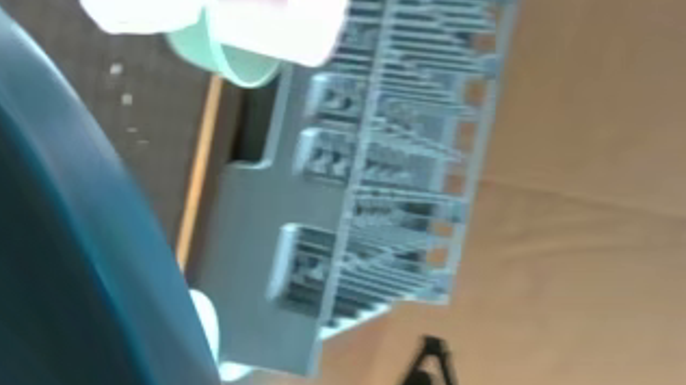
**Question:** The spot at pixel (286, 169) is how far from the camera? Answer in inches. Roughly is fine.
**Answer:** I'd say 20 in.

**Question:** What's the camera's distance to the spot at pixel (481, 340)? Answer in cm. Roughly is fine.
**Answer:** I'd estimate 108 cm.

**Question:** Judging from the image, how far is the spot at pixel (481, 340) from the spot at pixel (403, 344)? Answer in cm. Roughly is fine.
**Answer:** Roughly 12 cm in a straight line.

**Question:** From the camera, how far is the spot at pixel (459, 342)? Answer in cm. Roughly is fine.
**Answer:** Estimated at 109 cm.

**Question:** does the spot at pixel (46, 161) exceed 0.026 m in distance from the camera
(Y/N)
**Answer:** Y

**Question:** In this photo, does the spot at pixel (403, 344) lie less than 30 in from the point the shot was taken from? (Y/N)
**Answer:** N

